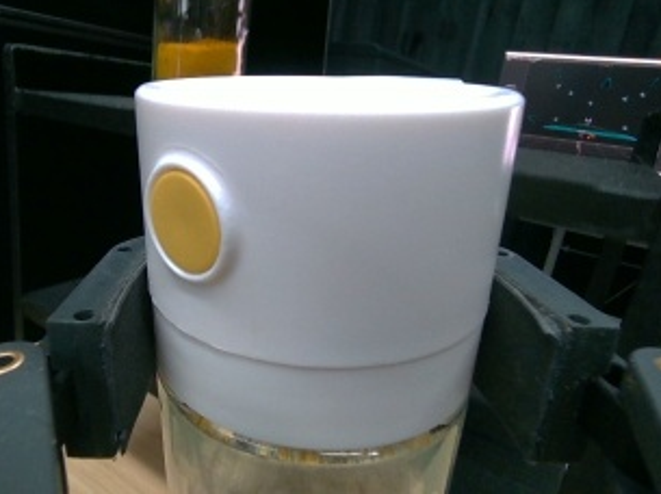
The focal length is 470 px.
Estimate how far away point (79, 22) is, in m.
1.095
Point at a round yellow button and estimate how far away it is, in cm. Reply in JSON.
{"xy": [180, 206], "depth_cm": 6.3}
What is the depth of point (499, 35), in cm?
212.6
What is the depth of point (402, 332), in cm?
6.3
